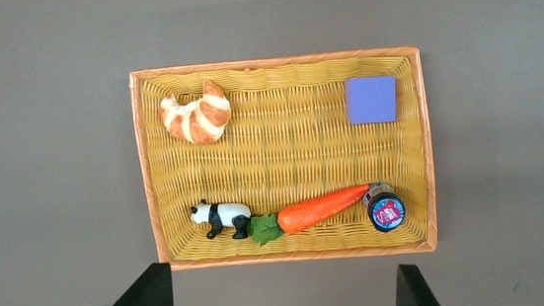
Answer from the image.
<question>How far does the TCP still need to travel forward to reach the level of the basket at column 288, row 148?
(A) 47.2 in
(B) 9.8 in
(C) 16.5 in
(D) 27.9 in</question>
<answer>C</answer>
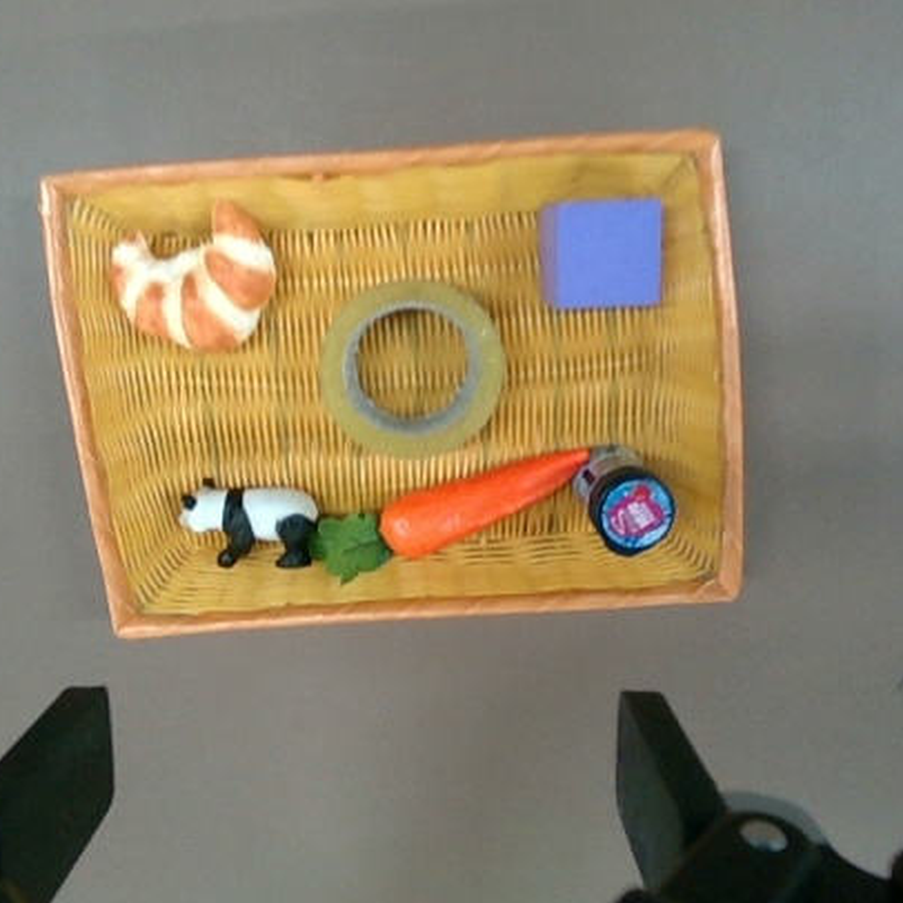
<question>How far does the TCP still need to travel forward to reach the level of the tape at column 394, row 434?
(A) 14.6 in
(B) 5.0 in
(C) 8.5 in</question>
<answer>A</answer>
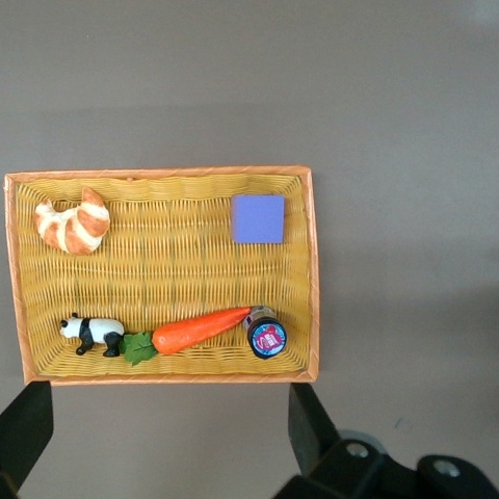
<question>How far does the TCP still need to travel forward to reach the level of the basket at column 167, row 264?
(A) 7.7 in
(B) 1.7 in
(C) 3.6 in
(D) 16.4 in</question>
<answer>D</answer>
